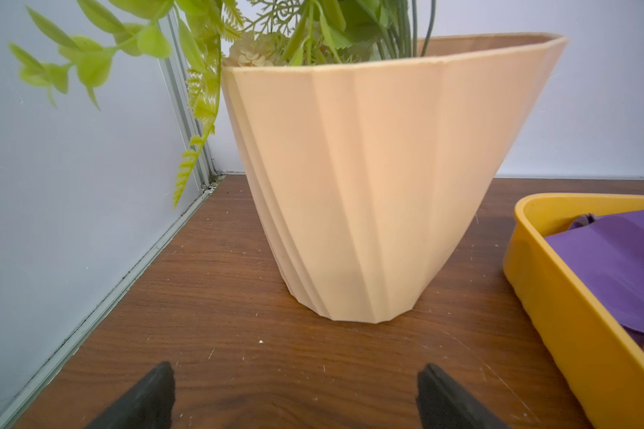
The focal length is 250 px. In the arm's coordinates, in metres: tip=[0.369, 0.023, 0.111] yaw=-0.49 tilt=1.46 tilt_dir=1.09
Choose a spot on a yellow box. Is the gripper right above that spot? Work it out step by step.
Yellow box: at (552, 293)
Spot straight below the gripper: below the picture
Offset right in the picture: about 0.179 m
Offset up in the picture: about 0.065 m
Picture right, in the arm's axes = (cos(yaw), sin(yaw)) = (cos(-0.49), sin(-0.49)) = (0.882, -0.471)
Picture up, in the arm's axes = (-sin(yaw), cos(yaw)) = (0.471, 0.882)
Move = offset right * picture right + offset up * picture up = 0.179 * (0.882, -0.471) + 0.065 * (0.471, 0.882) = (0.188, -0.027) m
New position = tip + move = (0.369, 0.023) + (0.188, -0.027) = (0.557, -0.004) m
Length of the move = sqrt(0.188^2 + (-0.027)^2) = 0.190 m
Lined up (within 0.02 m)? 0.190 >= 0.02, so no
